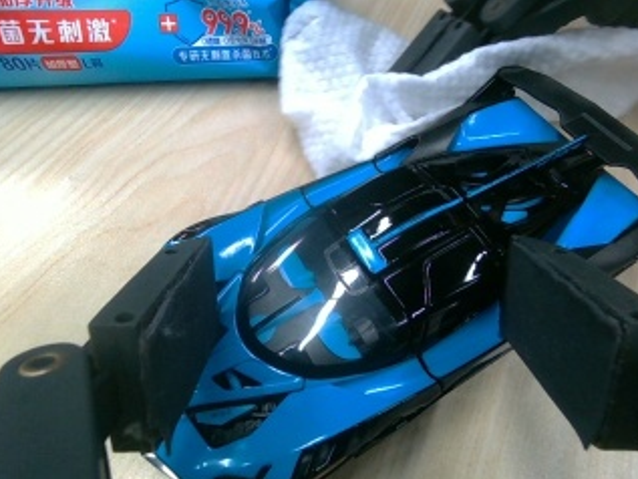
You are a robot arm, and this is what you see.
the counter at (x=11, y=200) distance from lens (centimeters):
14.7
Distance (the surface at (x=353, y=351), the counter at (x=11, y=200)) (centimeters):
12.9
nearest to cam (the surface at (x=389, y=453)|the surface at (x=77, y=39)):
surface at (x=389, y=453)
